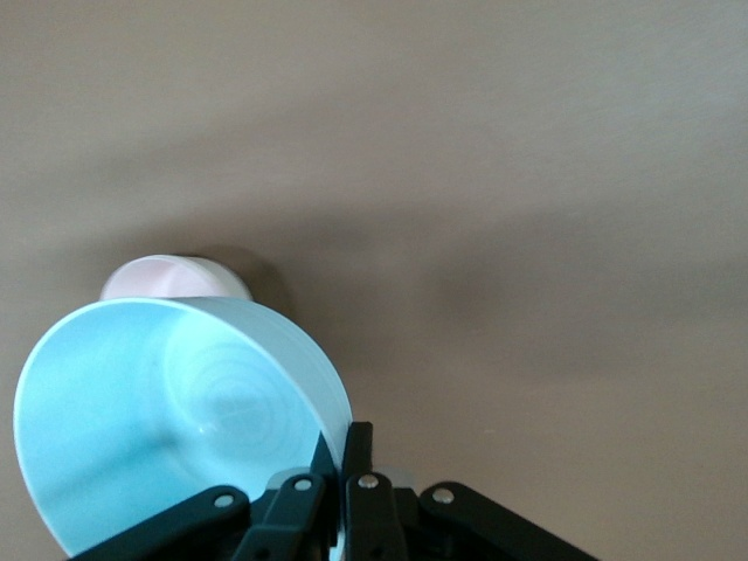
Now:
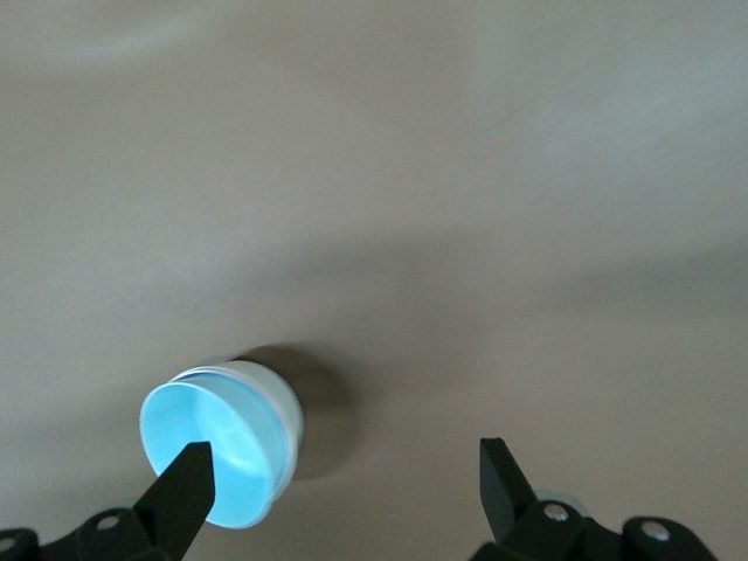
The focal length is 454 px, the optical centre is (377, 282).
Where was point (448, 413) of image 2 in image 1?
[387, 315]
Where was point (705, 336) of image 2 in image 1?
[638, 246]
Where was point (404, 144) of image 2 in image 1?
[355, 36]
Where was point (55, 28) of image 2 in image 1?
out of view
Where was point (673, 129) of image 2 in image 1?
[624, 28]
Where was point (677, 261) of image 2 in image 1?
[617, 169]
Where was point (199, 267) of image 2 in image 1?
[149, 158]
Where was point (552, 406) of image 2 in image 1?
[487, 312]
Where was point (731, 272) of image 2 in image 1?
[667, 182]
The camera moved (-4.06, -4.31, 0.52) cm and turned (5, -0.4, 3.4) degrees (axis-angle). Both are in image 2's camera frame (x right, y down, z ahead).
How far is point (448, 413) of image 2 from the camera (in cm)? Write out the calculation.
Match in image 1: (387, 315)
Lens distortion: small
Corrected for the turn = (387, 315) rotated by (-5, 0.4, -3.4) degrees = (393, 354)
Parallax in y = 354 − 413 = -59 px
Pixels from centre = 354 − 282 = 72 px
Depth = (focal length × move down − pixels from centre × move ahead) ÷ parallax = (454 × (-4.31) − 72 × 0.52) ÷ (-59) = (-1956.74 − 37.44) ÷ (-59) = -1994.18 ÷ (-59) = 33.8 cm
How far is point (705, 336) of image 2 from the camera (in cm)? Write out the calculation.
Match in image 1: (638, 246)
Lens distortion: small
Corrected for the turn = (638, 246) rotated by (-5, 0.4, -3.4) degrees = (640, 270)
Parallax in y = 270 − 336 = -66 px
Pixels from centre = 270 − 282 = -12 px
Depth = (focal length × move down − pixels from centre × move ahead) ÷ parallax = (454 × (-4.31) − (-12) × 0.52) ÷ (-66) = (-1956.74 − (-6.24)) ÷ (-66) = -1950.5 ÷ (-66) = 29.6 cm
